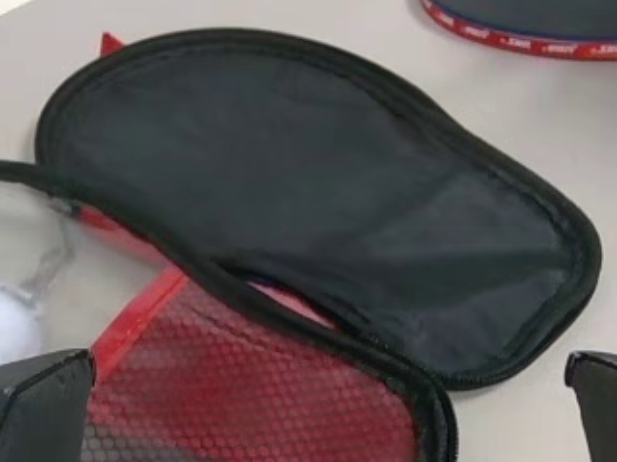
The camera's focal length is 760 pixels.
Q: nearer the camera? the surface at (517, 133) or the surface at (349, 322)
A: the surface at (349, 322)
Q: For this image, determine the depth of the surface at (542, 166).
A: ~35.5 cm
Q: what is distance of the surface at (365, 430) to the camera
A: ~21.2 cm
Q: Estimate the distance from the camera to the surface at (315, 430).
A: ~21.0 cm
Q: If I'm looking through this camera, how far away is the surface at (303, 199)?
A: ~32.1 cm
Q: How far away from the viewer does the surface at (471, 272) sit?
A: ~28.9 cm
